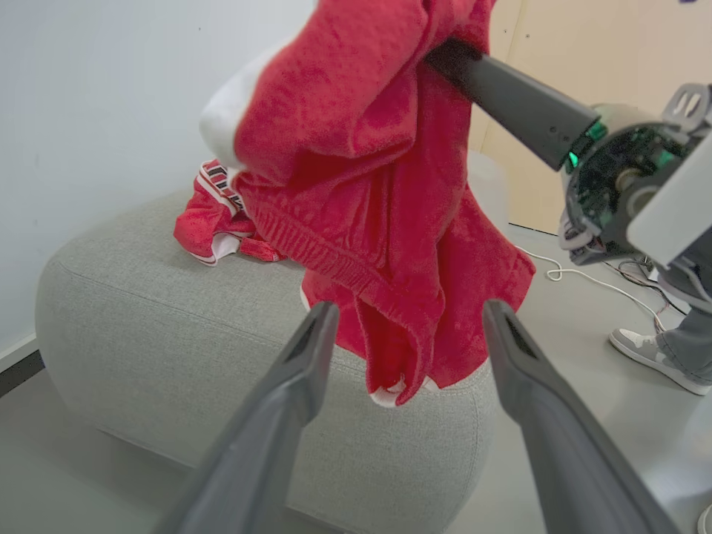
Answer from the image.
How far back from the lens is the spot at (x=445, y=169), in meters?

0.155 meters

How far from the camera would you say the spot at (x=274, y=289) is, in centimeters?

39.3 centimeters

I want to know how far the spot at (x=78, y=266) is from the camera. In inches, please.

16.6 inches

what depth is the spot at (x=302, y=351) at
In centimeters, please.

8.9 centimeters

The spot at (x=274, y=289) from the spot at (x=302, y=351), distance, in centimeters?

31.3 centimeters

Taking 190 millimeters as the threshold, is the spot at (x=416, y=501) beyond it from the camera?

yep

